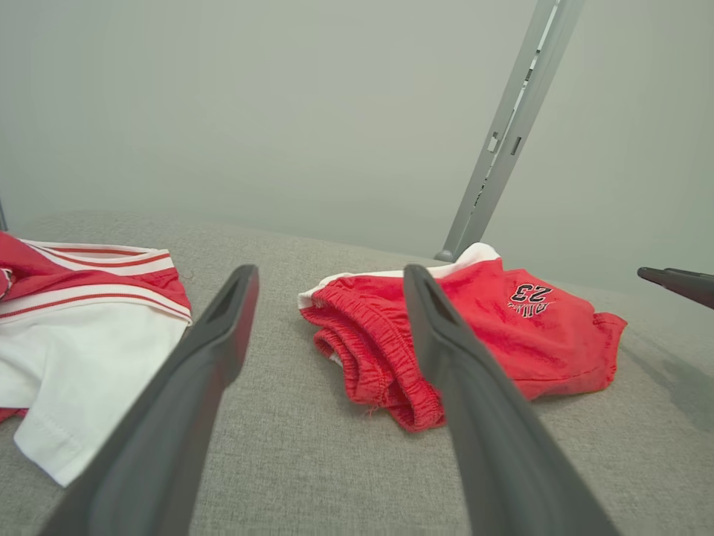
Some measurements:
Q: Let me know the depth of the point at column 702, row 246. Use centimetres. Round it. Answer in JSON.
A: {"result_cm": 87}
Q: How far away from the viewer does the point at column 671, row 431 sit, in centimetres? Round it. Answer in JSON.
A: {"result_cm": 30}
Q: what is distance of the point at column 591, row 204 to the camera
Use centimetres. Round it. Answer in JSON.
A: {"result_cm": 80}
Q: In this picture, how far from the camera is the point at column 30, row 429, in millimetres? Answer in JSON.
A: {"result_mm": 156}
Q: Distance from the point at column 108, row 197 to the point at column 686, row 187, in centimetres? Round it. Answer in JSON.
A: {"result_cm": 120}
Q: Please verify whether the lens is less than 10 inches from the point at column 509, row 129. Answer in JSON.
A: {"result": false}
